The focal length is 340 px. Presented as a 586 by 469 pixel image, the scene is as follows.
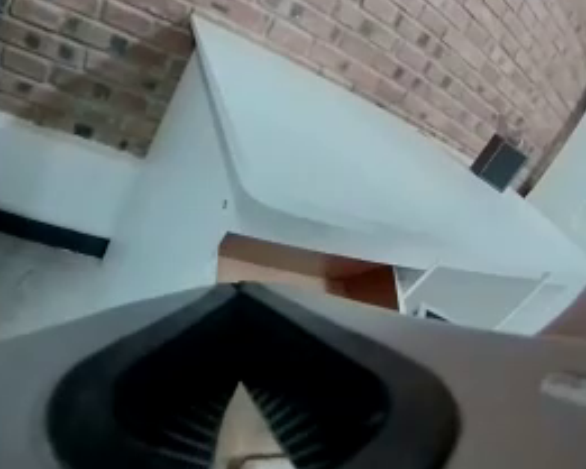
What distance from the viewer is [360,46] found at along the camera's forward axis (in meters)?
0.792

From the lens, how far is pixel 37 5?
1.479 feet

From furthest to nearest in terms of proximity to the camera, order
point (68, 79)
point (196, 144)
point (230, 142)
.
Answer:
1. point (68, 79)
2. point (196, 144)
3. point (230, 142)

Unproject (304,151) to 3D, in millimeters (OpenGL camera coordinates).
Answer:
(12, 76, -311)

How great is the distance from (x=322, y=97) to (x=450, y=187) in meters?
0.276

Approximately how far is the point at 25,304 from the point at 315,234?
78.7 centimetres

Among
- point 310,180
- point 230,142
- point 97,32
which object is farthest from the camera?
point 97,32

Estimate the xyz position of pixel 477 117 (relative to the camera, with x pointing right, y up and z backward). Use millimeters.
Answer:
(696, 389, -1163)

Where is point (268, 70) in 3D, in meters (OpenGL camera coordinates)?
(-0.035, 0.269, -0.514)

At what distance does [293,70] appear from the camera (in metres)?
0.644

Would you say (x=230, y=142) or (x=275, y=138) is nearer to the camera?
(x=230, y=142)

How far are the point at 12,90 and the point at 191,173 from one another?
1.910 ft

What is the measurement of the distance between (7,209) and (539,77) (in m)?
1.906

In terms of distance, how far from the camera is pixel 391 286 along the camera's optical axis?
51.3 centimetres

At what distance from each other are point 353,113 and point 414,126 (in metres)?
0.484

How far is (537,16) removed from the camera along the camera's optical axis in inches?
37.05

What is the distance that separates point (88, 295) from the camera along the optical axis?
0.841 metres

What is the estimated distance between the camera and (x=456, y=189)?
605 millimetres

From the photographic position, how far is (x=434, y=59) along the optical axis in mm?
907

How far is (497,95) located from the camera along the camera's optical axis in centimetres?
112.3

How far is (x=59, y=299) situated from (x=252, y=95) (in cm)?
77.3

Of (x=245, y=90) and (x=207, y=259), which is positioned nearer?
(x=207, y=259)

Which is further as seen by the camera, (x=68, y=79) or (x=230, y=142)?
(x=68, y=79)
